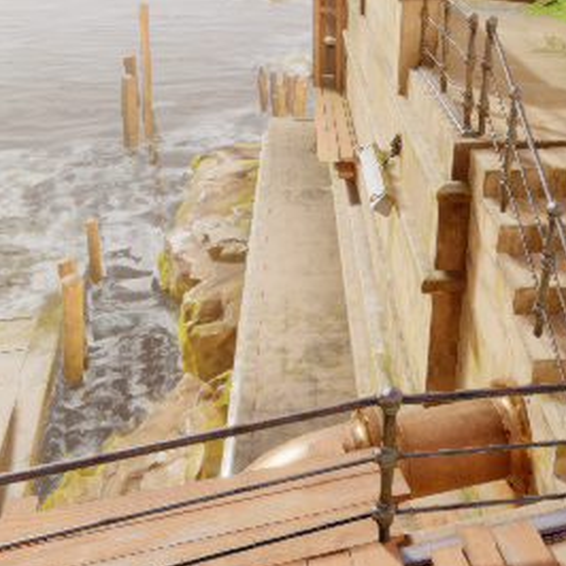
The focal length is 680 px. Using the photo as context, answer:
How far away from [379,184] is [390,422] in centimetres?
436

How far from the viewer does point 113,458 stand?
3169mm

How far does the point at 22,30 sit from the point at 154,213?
103ft

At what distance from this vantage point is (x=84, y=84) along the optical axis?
3582cm

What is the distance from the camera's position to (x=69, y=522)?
4.10 metres

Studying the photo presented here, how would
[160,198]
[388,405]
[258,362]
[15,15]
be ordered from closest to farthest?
[388,405]
[258,362]
[160,198]
[15,15]

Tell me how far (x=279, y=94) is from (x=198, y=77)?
1229cm

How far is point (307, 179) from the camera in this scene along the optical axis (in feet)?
51.9

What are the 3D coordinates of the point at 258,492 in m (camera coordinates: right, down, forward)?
(-0.10, 1.09, 4.16)

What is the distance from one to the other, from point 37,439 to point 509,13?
11.0m

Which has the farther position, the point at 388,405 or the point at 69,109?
the point at 69,109

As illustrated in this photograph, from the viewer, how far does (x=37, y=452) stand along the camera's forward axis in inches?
521

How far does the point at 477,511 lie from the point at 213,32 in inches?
1795

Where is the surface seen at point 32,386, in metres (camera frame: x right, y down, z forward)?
(-4.58, 1.70, 14.27)

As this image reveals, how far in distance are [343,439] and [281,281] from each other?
305 inches

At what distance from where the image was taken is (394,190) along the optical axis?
744 cm

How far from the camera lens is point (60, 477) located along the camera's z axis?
1372cm

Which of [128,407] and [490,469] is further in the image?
[128,407]

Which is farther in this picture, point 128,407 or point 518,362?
point 128,407

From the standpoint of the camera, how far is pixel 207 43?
4372 centimetres

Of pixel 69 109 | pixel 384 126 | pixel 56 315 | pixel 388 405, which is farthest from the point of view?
pixel 69 109

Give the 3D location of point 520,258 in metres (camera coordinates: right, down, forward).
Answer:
(1.75, -0.20, 4.91)

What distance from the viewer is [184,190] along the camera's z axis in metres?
22.7
